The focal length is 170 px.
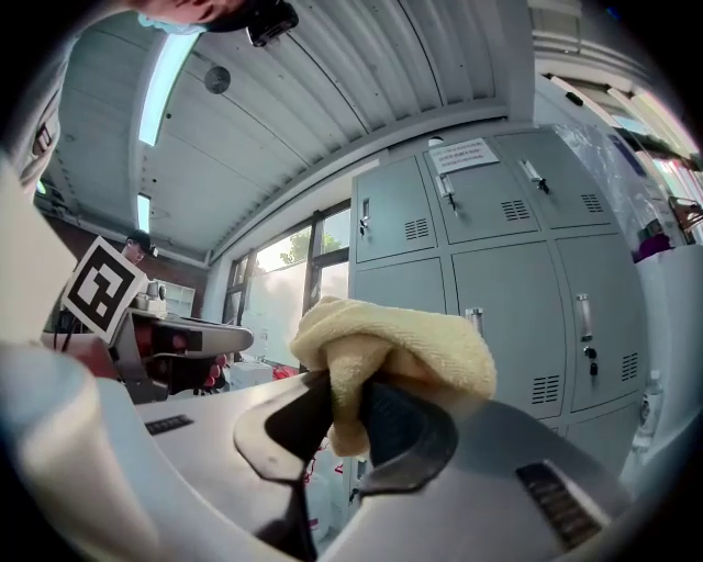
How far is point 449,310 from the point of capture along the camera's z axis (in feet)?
1.20

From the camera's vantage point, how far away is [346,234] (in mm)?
1649

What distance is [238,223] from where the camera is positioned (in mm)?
2440

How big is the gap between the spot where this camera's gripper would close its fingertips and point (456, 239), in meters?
0.44

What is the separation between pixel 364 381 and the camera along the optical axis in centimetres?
8.6

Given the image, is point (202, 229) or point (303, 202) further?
point (202, 229)

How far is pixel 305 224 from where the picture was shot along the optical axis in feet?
6.64

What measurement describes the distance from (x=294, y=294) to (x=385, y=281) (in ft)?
5.13

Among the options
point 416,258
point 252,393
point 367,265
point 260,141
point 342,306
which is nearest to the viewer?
point 252,393

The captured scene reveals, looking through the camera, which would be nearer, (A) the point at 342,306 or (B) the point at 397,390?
(B) the point at 397,390

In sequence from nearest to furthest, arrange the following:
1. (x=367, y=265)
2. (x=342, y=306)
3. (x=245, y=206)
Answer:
(x=342, y=306) < (x=367, y=265) < (x=245, y=206)

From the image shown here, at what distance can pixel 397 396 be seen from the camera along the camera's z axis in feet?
0.22

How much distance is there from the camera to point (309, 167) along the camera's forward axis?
159.4cm

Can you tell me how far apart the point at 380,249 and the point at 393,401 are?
484 millimetres

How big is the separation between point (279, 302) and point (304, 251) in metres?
0.71

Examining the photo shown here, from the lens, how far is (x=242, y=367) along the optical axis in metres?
1.11

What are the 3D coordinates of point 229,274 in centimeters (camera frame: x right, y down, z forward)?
(-260.0, -22.9, 308.5)

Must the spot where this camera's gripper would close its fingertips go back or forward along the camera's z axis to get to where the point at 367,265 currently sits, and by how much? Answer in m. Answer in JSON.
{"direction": "forward", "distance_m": 0.420}

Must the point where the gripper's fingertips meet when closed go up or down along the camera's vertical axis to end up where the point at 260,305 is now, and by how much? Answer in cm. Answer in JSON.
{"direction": "down", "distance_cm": 24.0}

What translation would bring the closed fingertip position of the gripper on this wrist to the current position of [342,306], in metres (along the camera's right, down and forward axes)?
(0.001, -0.039, 0.003)

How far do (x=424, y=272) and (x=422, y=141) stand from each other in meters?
1.41

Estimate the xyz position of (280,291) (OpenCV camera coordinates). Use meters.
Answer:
(-0.896, 0.075, 2.027)

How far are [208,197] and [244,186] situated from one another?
0.66 m

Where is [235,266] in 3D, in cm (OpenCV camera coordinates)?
(-245.5, -41.6, 312.0)

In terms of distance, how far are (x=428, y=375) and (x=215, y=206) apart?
308.8cm

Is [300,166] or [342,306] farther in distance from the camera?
[300,166]

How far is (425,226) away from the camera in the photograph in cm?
44.9
